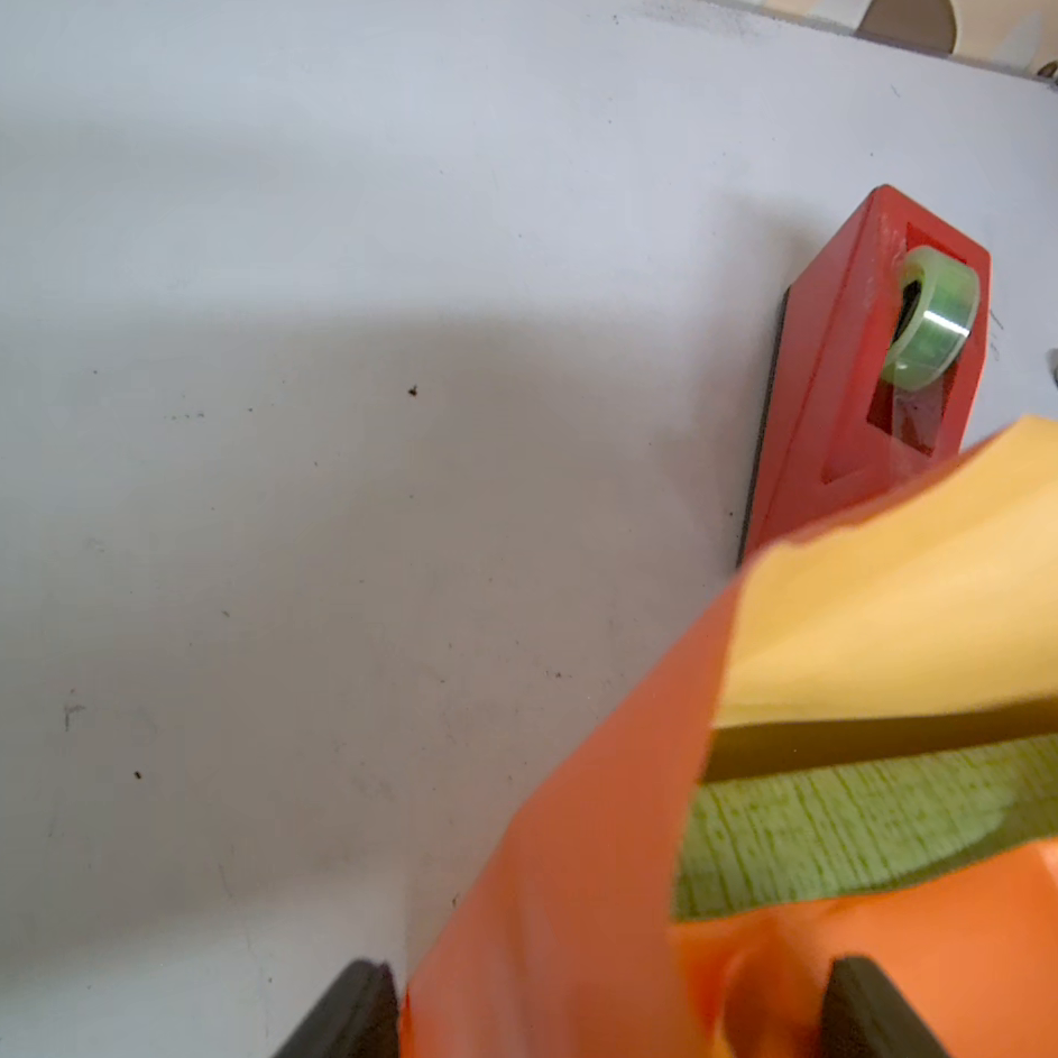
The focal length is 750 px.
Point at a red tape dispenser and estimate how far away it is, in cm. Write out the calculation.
Location: (881, 349)
Endpoints: (773, 364), (973, 400)
Apparent size = √((973 - 773)² + (400 - 364)²) = 203 px
Real size ≈ 7.9 cm
Depth = focal length · real size / apparent size = 750 · 7.9 / 203 = 29.2 cm
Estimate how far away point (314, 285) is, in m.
0.259
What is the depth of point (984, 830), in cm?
13.3
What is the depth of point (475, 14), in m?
0.344
